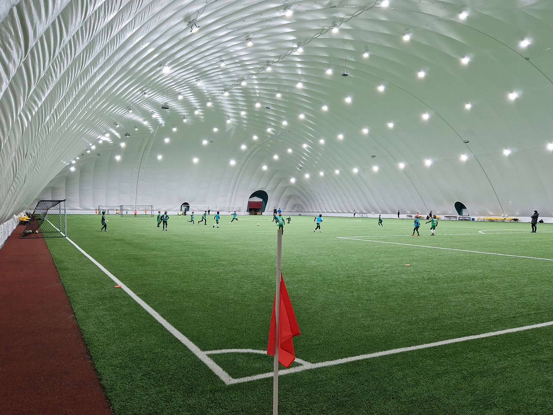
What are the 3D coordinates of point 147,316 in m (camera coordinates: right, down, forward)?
(-2.38, 2.01, 6.97)

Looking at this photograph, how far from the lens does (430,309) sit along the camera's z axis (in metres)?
7.73

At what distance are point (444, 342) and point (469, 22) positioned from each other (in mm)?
29143

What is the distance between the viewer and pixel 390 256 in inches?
624

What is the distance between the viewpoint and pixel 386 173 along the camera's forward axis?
56.2 metres

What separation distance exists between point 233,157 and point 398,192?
107 ft

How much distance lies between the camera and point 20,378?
14.6 feet

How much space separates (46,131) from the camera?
10.7 metres

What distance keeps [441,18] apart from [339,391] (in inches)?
1174

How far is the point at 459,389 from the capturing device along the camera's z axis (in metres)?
4.26

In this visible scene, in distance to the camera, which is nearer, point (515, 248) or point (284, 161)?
point (515, 248)

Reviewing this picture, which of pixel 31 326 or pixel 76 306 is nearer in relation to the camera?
pixel 31 326

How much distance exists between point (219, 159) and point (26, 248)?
190 ft

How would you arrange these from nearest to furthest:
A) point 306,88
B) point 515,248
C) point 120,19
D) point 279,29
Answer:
point 120,19
point 515,248
point 279,29
point 306,88

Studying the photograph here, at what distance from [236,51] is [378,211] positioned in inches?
1640

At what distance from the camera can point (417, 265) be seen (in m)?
13.4

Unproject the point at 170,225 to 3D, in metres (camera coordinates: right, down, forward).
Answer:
(-10.82, 1.80, 38.84)

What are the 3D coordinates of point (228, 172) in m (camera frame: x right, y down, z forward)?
(-9.67, -7.00, 77.33)

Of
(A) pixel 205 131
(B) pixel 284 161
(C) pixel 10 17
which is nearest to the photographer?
(C) pixel 10 17

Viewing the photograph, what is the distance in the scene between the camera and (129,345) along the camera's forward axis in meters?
5.45

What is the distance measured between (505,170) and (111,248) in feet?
135

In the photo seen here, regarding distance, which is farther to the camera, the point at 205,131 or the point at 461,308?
the point at 205,131

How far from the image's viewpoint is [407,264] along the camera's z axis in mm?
13623
